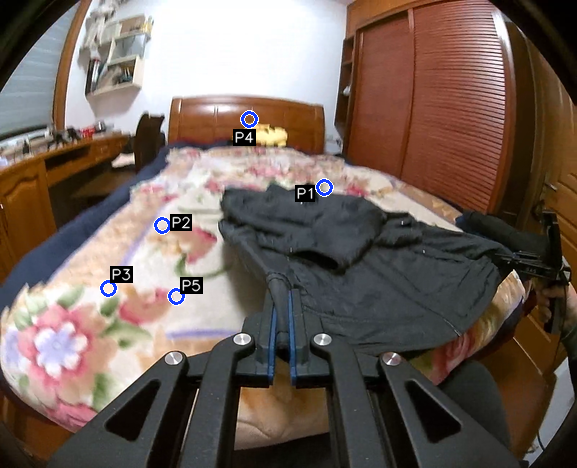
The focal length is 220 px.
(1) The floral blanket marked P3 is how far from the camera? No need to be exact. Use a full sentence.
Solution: From the lens, the floral blanket marked P3 is about 10 inches away.
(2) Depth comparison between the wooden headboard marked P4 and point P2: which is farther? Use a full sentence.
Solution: Checking the wooden headboard marked P4 against point P2, the farther from the camera turns out to be the wooden headboard marked P4.
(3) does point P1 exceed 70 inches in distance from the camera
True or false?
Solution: false
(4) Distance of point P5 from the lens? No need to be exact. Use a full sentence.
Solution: The distance from the camera to point P5 comes out to 11 inches.
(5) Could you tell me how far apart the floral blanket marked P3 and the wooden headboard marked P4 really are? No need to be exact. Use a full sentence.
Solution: The segment joining the floral blanket marked P3 and the wooden headboard marked P4 has a length of 69 inches.
